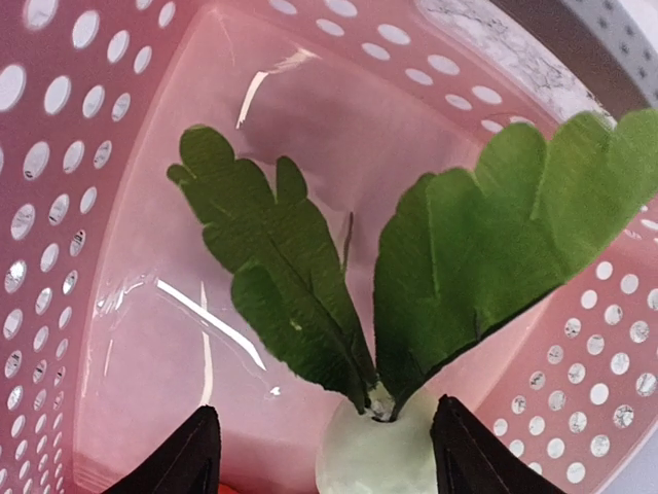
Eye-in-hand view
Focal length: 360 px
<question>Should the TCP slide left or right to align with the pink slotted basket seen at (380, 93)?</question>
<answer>right</answer>
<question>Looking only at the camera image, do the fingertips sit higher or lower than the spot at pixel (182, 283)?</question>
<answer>lower</answer>
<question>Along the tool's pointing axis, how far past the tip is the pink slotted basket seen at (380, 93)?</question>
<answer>61 millimetres</answer>
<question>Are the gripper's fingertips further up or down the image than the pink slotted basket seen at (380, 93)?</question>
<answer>down</answer>
